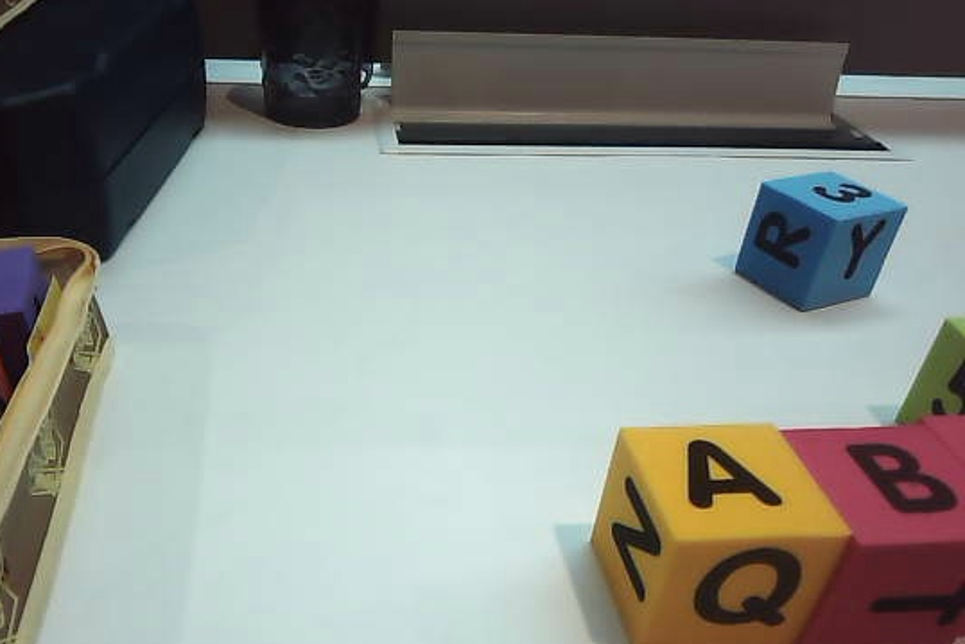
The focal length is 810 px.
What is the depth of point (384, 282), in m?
0.43
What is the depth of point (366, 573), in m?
0.27
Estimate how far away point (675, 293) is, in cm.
43.1
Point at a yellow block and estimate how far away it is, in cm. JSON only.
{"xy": [723, 539], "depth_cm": 21.9}
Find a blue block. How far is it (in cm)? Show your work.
Pixel: (820, 237)
Edges: (751, 212), (881, 269)
Size in the image = sqrt((881 - 751)^2 + (269 - 212)^2) = 142 px
Actual size ≈ 7.2 cm
Distance from the camera = focal length * actual size / size in the image = 810 * 7.2 / 142 = 41.1 cm
